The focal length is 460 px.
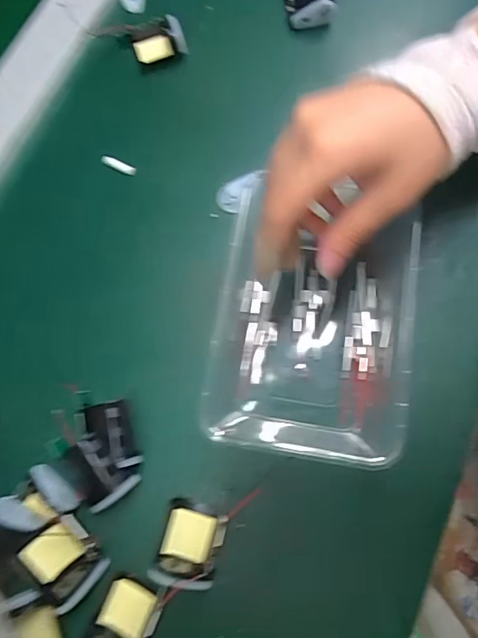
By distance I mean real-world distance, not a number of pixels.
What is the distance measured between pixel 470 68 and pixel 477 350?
0.19 m

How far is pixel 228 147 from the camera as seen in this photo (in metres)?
0.38

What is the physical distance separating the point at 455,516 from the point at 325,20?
1.274ft

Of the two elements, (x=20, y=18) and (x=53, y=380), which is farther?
(x=20, y=18)

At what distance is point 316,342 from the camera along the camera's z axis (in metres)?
0.31

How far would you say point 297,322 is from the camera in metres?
0.32

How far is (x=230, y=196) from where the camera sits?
1.112 feet

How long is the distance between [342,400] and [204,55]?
298 mm

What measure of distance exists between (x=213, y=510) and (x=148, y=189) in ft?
0.77

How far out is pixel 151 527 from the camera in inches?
12.05

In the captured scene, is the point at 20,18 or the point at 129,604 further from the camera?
the point at 20,18

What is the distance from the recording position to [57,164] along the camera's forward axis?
0.35m

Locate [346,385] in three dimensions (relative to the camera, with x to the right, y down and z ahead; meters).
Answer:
(0.073, 0.041, 0.310)

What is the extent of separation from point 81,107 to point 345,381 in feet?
0.96

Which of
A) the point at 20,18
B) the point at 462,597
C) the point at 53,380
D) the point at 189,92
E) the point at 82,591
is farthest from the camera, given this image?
the point at 20,18

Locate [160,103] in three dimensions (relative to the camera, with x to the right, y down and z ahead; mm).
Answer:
(-64, -182, 368)

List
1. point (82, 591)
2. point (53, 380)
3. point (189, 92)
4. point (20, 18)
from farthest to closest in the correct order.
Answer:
point (20, 18)
point (189, 92)
point (53, 380)
point (82, 591)

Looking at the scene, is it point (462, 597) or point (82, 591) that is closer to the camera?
point (462, 597)

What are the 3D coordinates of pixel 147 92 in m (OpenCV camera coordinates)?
(-0.074, -0.190, 0.367)

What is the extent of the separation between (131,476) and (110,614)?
8.0 cm

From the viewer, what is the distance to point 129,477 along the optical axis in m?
0.30

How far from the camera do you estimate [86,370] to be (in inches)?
12.96

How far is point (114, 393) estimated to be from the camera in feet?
1.07
